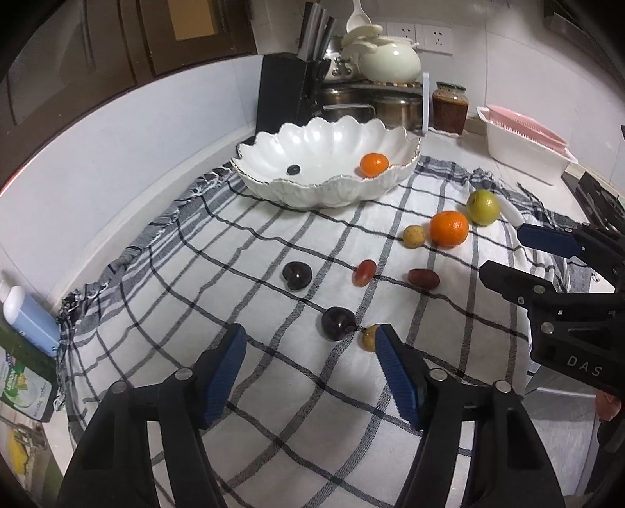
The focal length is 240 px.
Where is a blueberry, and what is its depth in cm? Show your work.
Location: (298, 274)
Edge pixels: (292, 261), (304, 287)
Apparent size = sqrt((304 - 292)^2 + (287 - 261)^2) = 29 px
Real size: about 2.7 cm
Distance from the camera = focal length * real size / apparent size = 240 * 2.7 / 29 = 22.3 cm
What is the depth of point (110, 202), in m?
0.29
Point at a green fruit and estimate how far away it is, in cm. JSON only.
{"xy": [483, 205], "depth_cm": 23.3}
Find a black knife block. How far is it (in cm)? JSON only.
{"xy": [287, 78], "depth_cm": 37.0}
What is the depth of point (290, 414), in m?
0.15
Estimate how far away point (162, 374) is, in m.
0.18
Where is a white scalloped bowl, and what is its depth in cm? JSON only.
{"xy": [328, 152], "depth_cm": 42.0}
